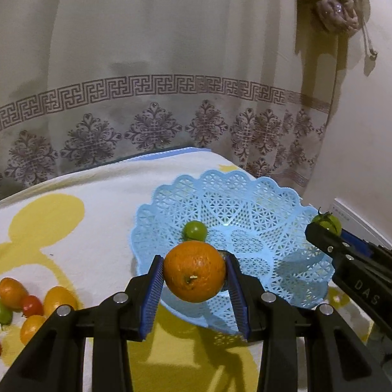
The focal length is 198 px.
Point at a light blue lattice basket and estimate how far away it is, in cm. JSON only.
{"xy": [261, 219], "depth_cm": 26.2}
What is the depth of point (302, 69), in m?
0.558
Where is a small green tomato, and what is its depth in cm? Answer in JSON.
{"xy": [194, 230], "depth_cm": 22.4}
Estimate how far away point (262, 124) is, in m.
0.523
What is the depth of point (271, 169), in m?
0.607
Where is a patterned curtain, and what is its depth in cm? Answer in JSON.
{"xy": [133, 111], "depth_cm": 39.4}
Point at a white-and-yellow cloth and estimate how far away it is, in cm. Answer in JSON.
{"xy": [69, 229], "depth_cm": 24.1}
